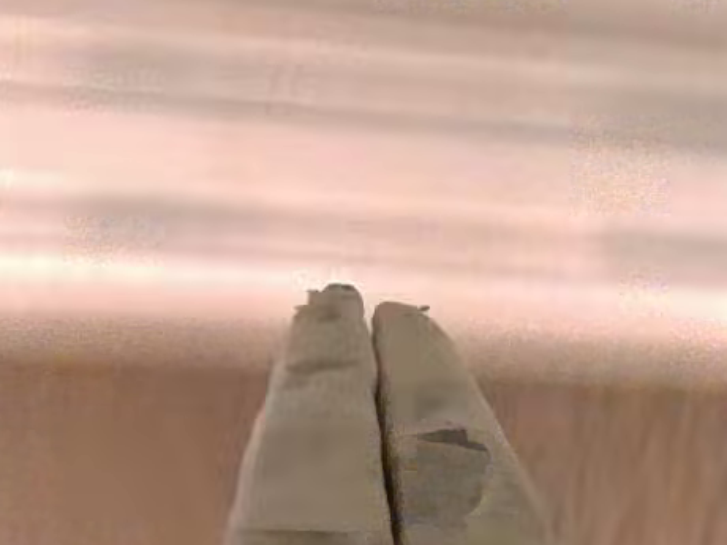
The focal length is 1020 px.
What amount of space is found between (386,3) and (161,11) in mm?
59

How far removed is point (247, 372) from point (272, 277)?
73 mm

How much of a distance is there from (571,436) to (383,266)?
12.9cm

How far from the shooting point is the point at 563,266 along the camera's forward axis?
1.000ft

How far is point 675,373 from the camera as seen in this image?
38.4 cm

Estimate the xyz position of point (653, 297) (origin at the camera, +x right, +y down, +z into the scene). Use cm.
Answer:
(8.5, 0.8, 31.2)

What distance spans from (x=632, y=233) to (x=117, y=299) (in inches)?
5.90

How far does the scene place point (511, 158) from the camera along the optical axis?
0.30m

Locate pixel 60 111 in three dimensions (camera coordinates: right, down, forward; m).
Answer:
(-0.080, -0.042, 0.267)

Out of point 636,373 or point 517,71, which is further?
point 636,373

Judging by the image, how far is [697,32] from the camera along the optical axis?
0.995 feet

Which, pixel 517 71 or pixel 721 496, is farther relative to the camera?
pixel 721 496

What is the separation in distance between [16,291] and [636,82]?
18.2cm

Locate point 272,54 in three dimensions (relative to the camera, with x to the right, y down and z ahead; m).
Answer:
(-0.025, -0.057, 0.277)

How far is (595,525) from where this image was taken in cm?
38.4

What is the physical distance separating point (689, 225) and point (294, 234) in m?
0.12

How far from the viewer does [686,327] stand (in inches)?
12.47

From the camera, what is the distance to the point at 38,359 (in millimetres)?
332

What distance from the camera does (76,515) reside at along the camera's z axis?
1.109ft

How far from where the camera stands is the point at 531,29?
0.29 metres
